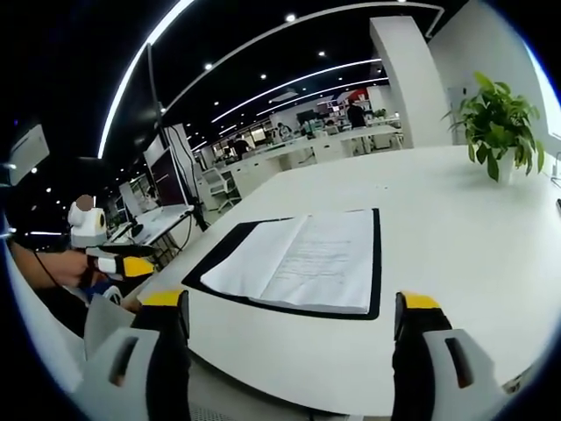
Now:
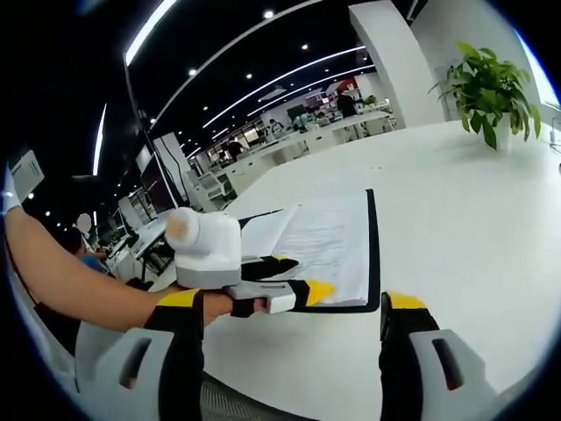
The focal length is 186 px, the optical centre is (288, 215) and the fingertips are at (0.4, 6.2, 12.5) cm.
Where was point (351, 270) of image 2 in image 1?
[356, 281]
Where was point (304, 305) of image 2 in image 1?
[311, 309]
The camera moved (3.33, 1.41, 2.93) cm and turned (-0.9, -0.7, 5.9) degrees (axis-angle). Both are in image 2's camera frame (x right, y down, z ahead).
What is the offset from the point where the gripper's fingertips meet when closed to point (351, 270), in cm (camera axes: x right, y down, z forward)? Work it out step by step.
Match in image 1: (356, 281)
Lens distortion: too large to triangulate
Depth by eye ≈ 23.4 cm
Right of the camera ≈ 8.6 cm
Down from the camera ≈ 7.5 cm
Offset = (right, down, depth) - fingertips = (8.6, 7.5, 23.4) - (0.4, 6.2, 12.5) = (8.2, 1.3, 10.9) cm
Between the fingers? no
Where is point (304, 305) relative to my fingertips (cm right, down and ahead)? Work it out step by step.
Match in image 1: (311, 309)
Lens distortion: too large to triangulate
Depth by eye ≈ 19.5 cm
Right of the camera ≈ 1.9 cm
Down from the camera ≈ 10.4 cm
Offset = (right, down, depth) - fingertips = (1.9, 10.4, 19.5) - (0.4, 6.2, 12.5) = (1.5, 4.2, 7.0) cm
Between the fingers? no
